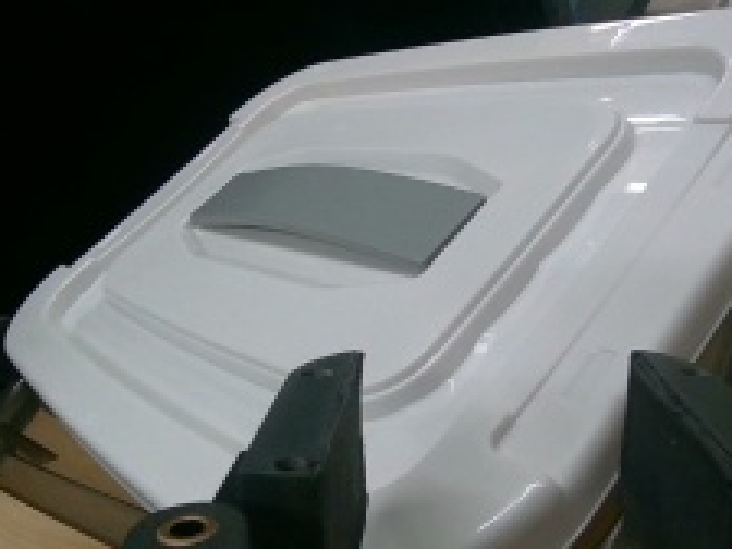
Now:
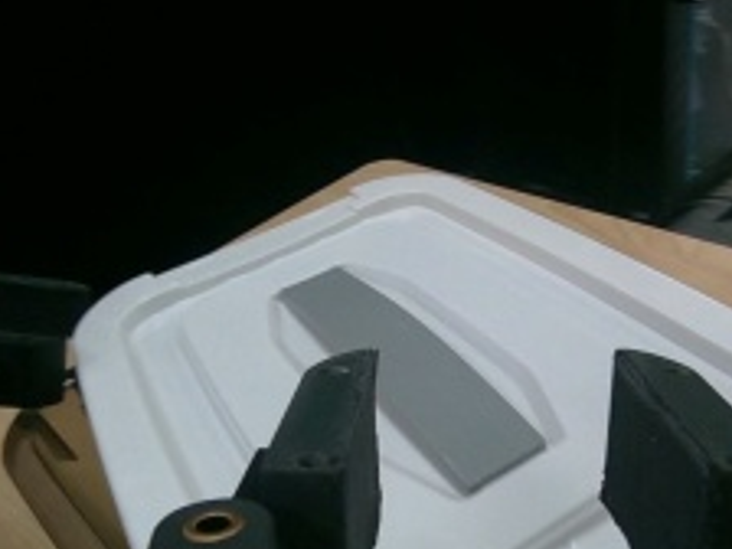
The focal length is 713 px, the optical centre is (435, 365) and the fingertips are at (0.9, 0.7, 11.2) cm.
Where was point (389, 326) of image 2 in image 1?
[304, 184]
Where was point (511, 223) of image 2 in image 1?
[397, 70]
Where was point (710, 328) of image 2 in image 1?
[613, 42]
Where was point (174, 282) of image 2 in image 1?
[88, 260]
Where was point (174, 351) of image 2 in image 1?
[109, 313]
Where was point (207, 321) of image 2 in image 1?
[131, 274]
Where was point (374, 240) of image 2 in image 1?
[269, 140]
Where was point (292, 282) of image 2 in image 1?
[199, 205]
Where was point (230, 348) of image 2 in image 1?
[164, 286]
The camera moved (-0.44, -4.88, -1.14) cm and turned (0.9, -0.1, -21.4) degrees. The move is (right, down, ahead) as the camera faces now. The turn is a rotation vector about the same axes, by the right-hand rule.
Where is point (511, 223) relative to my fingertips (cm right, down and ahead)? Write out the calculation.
Same point in image 1: (397, 70)
Lens distortion: small
Corrected for the turn = (397, 70) rotated by (-0.9, 0.1, 21.4) degrees = (506, 89)
Shift in y = 89 − 223 = -134 px
Pixels from centre = 89 − 365 = -276 px
Depth = (focal length × move down − pixels from centre × move ahead) / shift = (713 × (-4.88) − (-276) × (-1.14)) / (-134) = (-3479.44 − 314.64) / (-134) = -3794.08 / (-134) = 28.3 cm
Right of the camera = (x − centre x) × depth / focal length = (511 − 435) × 28.3 / 713 = 3.0 cm
Down from the camera = (y − centre y) × depth / focal length = (223 − 365) × 28.3 / 713 = -5.6 cm
Offset = (right, down, depth) − fingertips = (3.0, -5.6, 28.3) − (0.9, 0.7, 11.2) = (2.1, -6.3, 17.1) cm
If I closed now, would that point be between the fingertips? no
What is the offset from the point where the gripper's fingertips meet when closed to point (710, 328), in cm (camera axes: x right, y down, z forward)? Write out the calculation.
Same point in image 1: (613, 42)
Lens distortion: small
Corrected for the turn = (613, 42) rotated by (-0.9, 0.1, 21.4) degrees = (716, 142)
Shift in y = 142 − 328 = -186 px
Pixels from centre = 142 − 365 = -223 px
Depth = (focal length × move down − pixels from centre × move ahead) / shift = (713 × (-4.88) − (-223) × (-1.14)) / (-186) = (-3479.44 − 254.22) / (-186) = -3733.66 / (-186) = 20.1 cm
Right of the camera = (x − centre x) × depth / focal length = (710 − 435) × 20.1 / 713 = 7.8 cm
Down from the camera = (y − centre y) × depth / focal length = (328 − 365) × 20.1 / 713 = -1.0 cm
Offset = (right, down, depth) − fingertips = (7.8, -1.0, 20.1) − (0.9, 0.7, 11.2) = (6.9, -1.7, 8.9) cm
If I closed now, would that point be between the fingertips? no
